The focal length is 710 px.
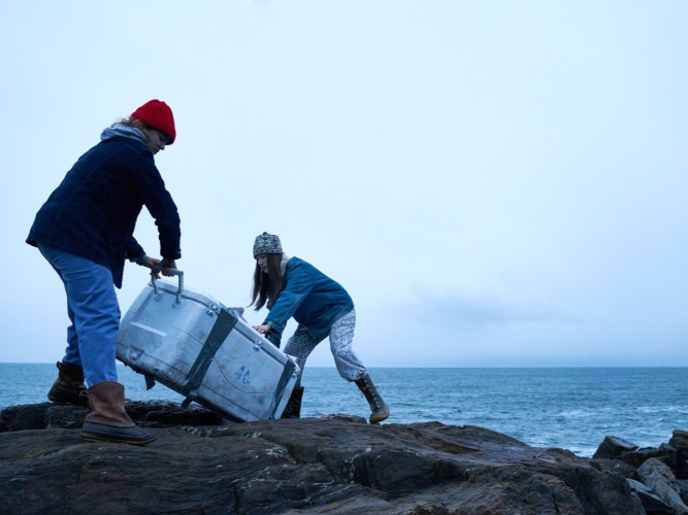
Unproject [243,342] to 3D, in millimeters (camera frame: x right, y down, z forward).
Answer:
(-766, 652, 5422)

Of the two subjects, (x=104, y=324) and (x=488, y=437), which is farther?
(x=488, y=437)

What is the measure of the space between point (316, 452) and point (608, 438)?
12464 mm

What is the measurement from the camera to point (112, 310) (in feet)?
15.1

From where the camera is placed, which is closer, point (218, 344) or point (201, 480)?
point (201, 480)

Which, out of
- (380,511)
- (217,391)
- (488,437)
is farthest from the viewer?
(488,437)

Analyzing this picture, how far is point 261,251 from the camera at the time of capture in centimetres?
648

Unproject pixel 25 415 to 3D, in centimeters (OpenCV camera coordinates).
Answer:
(-258, 128, 574)

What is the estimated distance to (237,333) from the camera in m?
5.36

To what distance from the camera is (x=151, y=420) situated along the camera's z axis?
598cm

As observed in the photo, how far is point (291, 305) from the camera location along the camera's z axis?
20.4 ft

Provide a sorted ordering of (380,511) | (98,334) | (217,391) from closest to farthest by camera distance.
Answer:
1. (380,511)
2. (98,334)
3. (217,391)

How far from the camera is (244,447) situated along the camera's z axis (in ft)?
14.9

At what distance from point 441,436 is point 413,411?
38074 millimetres

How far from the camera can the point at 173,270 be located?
5083 millimetres

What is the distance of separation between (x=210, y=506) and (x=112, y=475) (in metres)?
0.57

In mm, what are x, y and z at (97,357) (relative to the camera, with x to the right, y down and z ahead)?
(-1536, 627, 4415)

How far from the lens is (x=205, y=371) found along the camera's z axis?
5.19m

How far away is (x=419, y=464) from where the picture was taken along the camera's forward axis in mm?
4582

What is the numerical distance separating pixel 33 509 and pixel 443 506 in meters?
2.19

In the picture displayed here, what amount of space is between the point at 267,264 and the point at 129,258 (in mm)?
1432

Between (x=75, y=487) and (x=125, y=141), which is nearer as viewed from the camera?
(x=75, y=487)

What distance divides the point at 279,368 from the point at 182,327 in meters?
0.94
